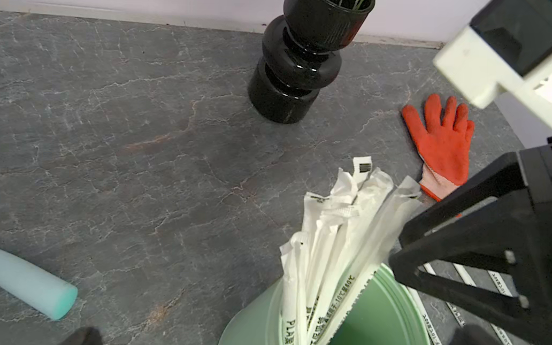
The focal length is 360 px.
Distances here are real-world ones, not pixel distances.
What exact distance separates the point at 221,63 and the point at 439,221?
1.282 ft

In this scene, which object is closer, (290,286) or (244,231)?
(290,286)

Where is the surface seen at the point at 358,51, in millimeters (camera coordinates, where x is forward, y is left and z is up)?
(638, -148, 205)

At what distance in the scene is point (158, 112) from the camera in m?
0.429

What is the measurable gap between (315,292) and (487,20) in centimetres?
14.5

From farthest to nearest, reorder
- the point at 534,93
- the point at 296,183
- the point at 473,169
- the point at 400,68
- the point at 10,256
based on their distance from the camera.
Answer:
the point at 400,68, the point at 473,169, the point at 296,183, the point at 10,256, the point at 534,93

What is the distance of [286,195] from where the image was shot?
44.1cm

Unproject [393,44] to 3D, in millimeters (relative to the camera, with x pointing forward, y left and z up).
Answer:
(697, -232, 238)

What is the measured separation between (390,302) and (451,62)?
0.473 feet

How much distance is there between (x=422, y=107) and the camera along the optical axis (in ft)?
2.050

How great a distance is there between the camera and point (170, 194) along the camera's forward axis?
0.388 meters

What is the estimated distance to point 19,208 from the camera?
330mm

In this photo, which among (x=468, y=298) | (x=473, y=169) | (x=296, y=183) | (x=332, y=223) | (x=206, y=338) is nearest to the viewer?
(x=468, y=298)

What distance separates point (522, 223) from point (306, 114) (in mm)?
392

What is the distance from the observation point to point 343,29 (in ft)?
1.190

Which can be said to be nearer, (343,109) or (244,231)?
(244,231)

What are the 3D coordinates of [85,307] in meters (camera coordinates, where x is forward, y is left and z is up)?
(0.314, 0.163, -0.106)

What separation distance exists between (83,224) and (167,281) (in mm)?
94

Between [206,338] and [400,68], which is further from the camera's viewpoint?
[400,68]

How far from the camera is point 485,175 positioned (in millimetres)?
185

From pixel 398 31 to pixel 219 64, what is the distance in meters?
0.415

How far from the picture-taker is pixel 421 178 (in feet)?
1.769

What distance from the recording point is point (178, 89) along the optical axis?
0.455m
